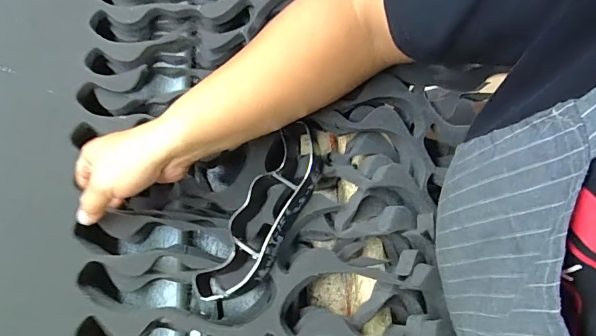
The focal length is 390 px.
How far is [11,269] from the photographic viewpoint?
1.289 feet

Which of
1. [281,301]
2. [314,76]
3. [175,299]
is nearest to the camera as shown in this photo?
[314,76]

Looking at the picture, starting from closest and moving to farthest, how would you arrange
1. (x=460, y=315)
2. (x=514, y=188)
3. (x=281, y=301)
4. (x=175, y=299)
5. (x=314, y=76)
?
(x=514, y=188), (x=460, y=315), (x=314, y=76), (x=281, y=301), (x=175, y=299)

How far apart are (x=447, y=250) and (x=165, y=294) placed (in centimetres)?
31.2

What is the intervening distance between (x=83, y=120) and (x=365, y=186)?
30.6 cm

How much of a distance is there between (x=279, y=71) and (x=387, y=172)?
0.14m

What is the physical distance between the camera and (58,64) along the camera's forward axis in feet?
1.47

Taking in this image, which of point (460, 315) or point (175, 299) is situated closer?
point (460, 315)

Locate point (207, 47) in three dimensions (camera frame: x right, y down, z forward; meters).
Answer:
(-0.110, -0.146, 0.476)

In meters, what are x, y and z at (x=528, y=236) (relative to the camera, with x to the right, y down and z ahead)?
(0.129, 0.038, 0.220)

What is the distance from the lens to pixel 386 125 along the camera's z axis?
15.83 inches

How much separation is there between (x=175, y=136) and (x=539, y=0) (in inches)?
10.76

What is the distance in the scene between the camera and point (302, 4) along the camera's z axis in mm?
329

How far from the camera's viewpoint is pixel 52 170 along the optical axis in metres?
0.42

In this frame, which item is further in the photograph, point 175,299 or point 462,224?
point 175,299

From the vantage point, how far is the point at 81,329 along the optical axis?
1.236ft

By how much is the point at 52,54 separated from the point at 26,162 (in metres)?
0.13

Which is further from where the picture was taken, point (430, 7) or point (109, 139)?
point (109, 139)

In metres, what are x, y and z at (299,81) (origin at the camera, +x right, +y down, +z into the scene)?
(0.001, -0.074, 0.335)

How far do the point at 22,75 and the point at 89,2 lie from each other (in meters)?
0.12

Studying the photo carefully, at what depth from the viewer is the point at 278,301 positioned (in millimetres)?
378

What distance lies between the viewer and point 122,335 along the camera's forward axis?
376mm

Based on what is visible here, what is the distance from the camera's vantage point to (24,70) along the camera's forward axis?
1.463ft
